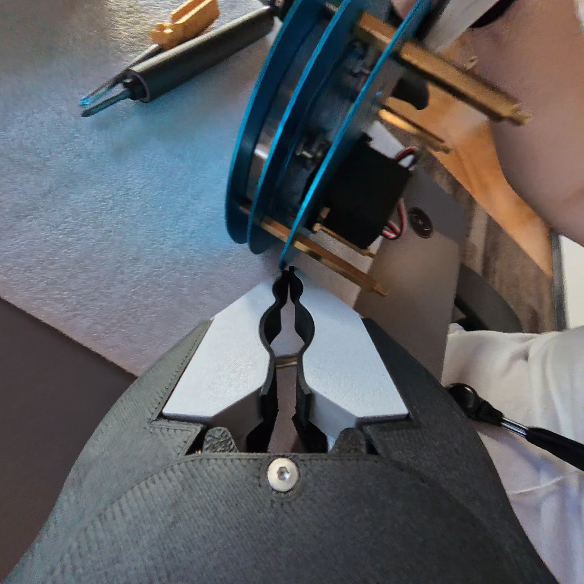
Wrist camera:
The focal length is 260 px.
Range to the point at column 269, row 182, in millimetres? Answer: 96 millimetres.
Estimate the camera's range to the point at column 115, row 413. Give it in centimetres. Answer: 6.5 centimetres.
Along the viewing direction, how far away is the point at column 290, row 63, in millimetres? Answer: 89 millimetres.
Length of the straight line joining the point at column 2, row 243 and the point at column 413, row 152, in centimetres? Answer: 33.1 centimetres.
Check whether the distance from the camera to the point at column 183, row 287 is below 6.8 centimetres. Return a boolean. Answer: False
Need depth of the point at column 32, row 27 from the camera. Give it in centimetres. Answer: 14.6 centimetres.
